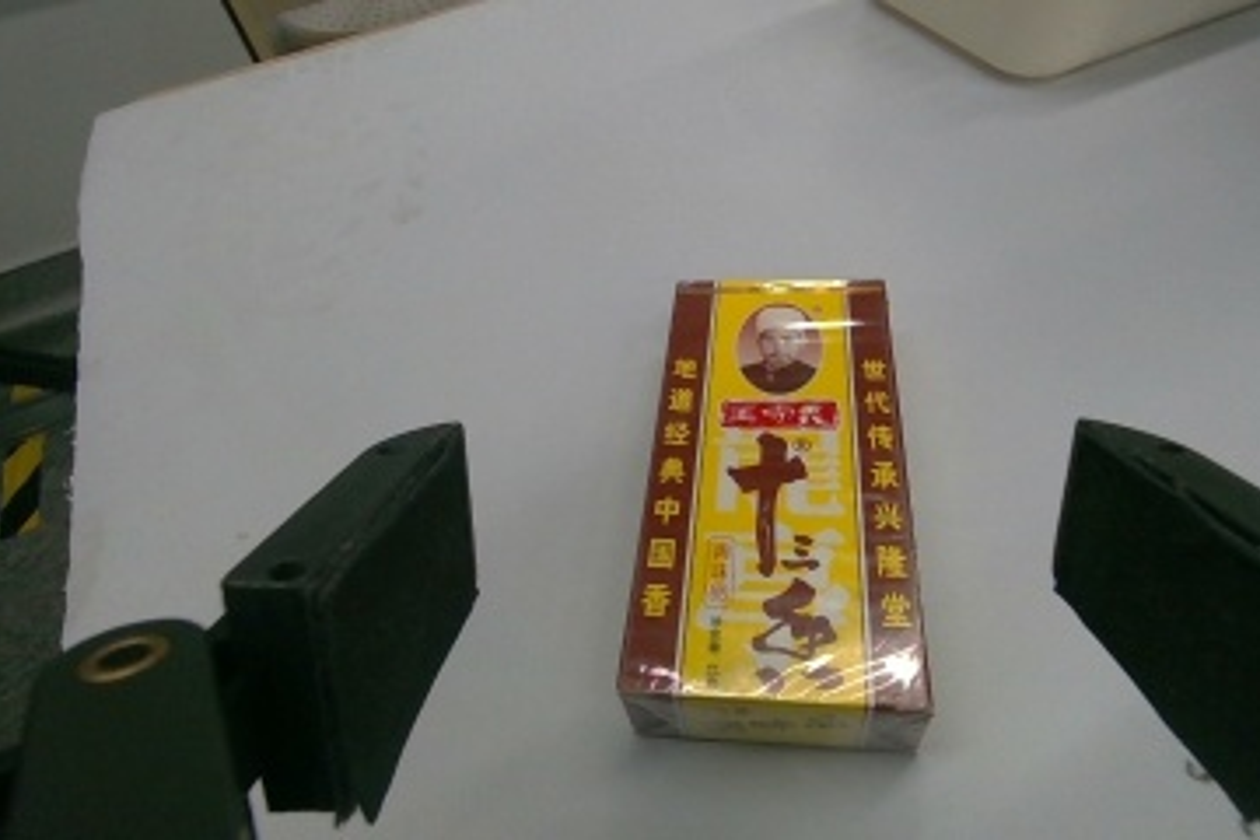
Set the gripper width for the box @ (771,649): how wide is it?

Approximately 5.8 cm.

